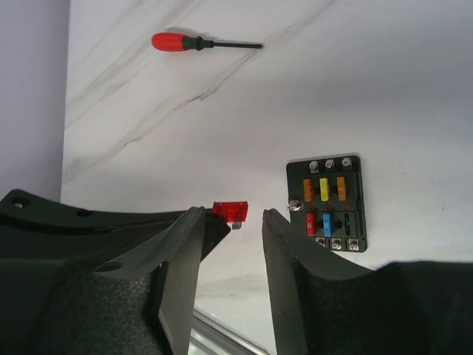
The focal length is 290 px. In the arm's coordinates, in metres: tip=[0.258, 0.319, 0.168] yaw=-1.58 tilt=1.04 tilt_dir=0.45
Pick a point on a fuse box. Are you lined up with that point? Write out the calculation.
Fuse box: at (326, 207)
Spot straight below the gripper: (323, 200)
Offset right in the picture ≈ 0.000 m
Offset up in the picture ≈ -0.007 m
Picture right, in the arm's axes = (cos(yaw), sin(yaw)) = (cos(-1.58), sin(-1.58)) = (-0.009, -1.000)
Picture up, in the arm's axes = (-sin(yaw), cos(yaw)) = (1.000, -0.009)
Move = offset right × picture right + offset up × picture up = 0.000 × (-0.009, -1.000) + (-0.007) × (1.000, -0.009) = (-0.007, 0.000) m
Goal = tip + move = (0.258, 0.319) + (-0.007, 0.000) = (0.251, 0.319) m
Length of the move = √((-0.007)² + 0.000²) = 0.007 m
Lined up (within 0.02 m)? 0.007 < 0.02, so yes
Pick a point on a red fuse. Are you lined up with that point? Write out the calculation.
Red fuse: at (233, 212)
Spot straight below the gripper: (323, 200)
Offset right in the picture ≈ -0.002 m
Offset up in the picture ≈ 0.000 m
Picture right, in the arm's axes = (cos(yaw), sin(yaw)) = (cos(-1.58), sin(-1.58)) = (-0.009, -1.000)
Picture up, in the arm's axes = (-sin(yaw), cos(yaw)) = (1.000, -0.009)
Move = offset right × picture right + offset up × picture up = -0.002 × (-0.009, -1.000) + 0.000 × (1.000, -0.009) = (0.000, 0.002) m
Goal = tip + move = (0.258, 0.319) + (0.000, 0.002) = (0.258, 0.321) m
Length of the move = √(0.000² + 0.002²) = 0.002 m
Lined up (within 0.02 m)? 0.002 < 0.02, so yes
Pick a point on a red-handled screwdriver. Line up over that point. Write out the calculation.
Red-handled screwdriver: at (166, 41)
Spot straight below the gripper: (323, 200)
Offset right in the picture ≈ -0.195 m
Offset up in the picture ≈ 0.193 m
Picture right, in the arm's axes = (cos(yaw), sin(yaw)) = (cos(-1.58), sin(-1.58)) = (-0.009, -1.000)
Picture up, in the arm's axes = (-sin(yaw), cos(yaw)) = (1.000, -0.009)
Move = offset right × picture right + offset up × picture up = -0.195 × (-0.009, -1.000) + 0.193 × (1.000, -0.009) = (0.195, 0.193) m
Goal = tip + move = (0.258, 0.319) + (0.195, 0.193) = (0.453, 0.512) m
Length of the move = √(0.195² + 0.193²) = 0.274 m
Lined up before the move (within 0.02 m)? 0.274 ≥ 0.02, so no
